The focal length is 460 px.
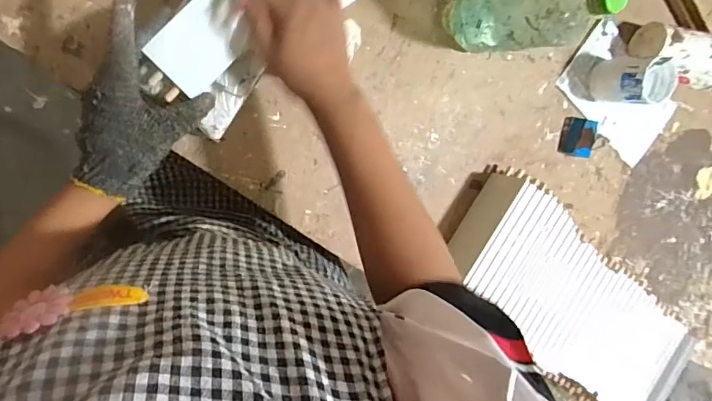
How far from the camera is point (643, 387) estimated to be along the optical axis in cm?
88.2

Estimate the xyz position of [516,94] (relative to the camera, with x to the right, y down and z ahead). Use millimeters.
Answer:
(234, -157, 707)

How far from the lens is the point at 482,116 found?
68.1cm

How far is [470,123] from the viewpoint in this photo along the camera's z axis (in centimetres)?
66.5

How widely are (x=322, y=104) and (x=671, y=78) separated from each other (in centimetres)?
57.0

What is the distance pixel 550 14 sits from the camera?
49.3cm

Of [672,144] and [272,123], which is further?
[672,144]

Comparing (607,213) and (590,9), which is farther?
(607,213)

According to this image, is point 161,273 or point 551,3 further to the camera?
point 551,3

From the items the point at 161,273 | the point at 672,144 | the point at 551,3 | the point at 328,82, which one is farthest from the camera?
the point at 672,144

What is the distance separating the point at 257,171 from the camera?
21.28 inches

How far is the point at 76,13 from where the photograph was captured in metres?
0.427

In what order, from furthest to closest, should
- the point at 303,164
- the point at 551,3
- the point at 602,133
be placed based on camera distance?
the point at 602,133
the point at 303,164
the point at 551,3

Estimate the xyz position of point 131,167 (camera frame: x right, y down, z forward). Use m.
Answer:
(-0.203, -0.030, 0.398)

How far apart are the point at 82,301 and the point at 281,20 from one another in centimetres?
28.2

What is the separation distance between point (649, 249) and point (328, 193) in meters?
0.680

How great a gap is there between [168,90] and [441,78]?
36.2cm

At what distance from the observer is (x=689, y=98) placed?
0.871 m

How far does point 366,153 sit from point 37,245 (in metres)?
0.292

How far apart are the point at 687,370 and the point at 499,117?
23.96 inches

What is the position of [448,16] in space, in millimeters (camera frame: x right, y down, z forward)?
(118, -240, 613)

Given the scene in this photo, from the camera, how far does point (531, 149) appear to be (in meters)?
0.733

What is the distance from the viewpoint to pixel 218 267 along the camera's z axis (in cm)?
31.9
